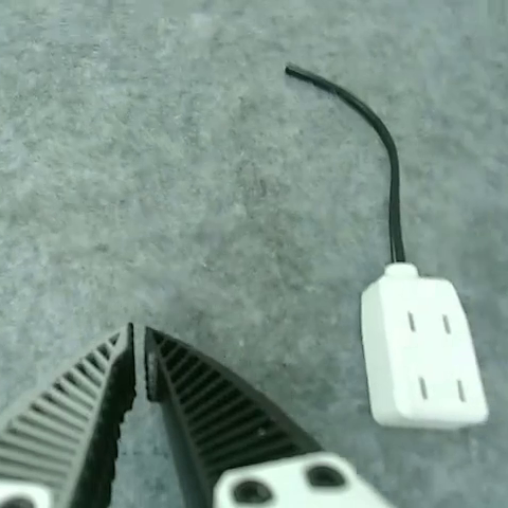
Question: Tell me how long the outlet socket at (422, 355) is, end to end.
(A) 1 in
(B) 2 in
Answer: B

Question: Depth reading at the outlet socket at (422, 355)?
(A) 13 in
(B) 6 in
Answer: B

